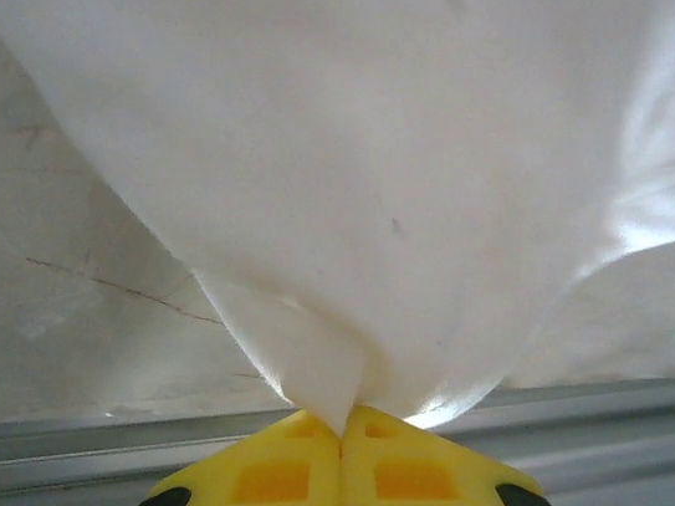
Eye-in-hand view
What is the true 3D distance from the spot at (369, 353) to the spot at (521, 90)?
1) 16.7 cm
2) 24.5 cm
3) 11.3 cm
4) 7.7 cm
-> 4) 7.7 cm
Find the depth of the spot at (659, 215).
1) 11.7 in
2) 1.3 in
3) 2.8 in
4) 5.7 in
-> 4) 5.7 in
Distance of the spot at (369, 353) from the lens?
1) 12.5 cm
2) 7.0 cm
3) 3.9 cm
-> 1) 12.5 cm
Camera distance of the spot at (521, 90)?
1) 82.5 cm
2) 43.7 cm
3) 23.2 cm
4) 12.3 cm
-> 4) 12.3 cm
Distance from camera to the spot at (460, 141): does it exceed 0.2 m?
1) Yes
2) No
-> 2) No
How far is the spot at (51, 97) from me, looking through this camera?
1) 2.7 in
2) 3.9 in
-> 2) 3.9 in
